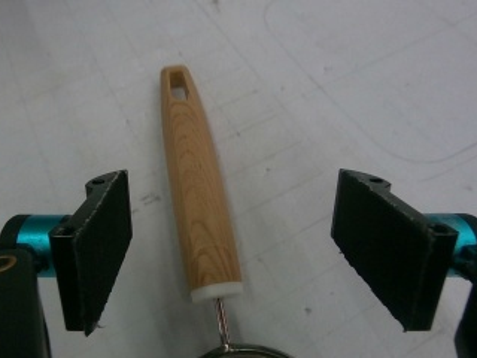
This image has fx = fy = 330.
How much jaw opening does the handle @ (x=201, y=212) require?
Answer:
Close to 21 millimetres.
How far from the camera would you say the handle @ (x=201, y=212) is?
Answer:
130 millimetres, roughly.
